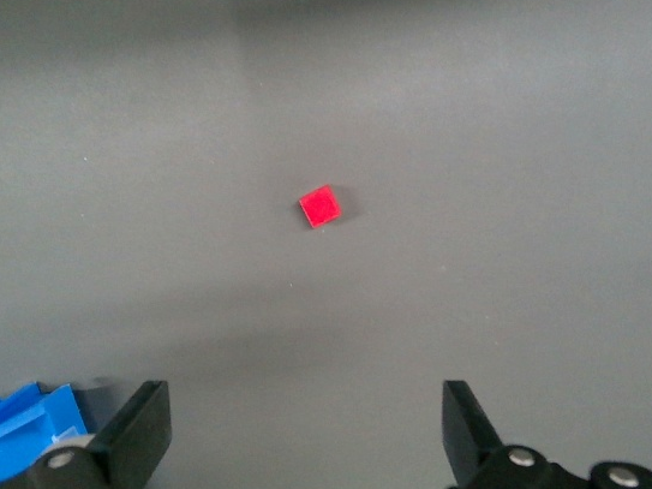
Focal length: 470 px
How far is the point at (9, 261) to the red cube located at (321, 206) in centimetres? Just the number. 41
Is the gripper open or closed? The gripper is open, with its two fingers spread wide apart.
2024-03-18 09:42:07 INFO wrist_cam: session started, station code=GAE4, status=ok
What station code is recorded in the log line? The station code in the log line is GAE4.
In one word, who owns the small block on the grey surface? Unknown
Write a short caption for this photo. Red cube on a plain grey surface
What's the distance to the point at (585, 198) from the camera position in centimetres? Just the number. 55
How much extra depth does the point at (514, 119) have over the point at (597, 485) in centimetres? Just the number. 44
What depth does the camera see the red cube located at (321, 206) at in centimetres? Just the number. 55
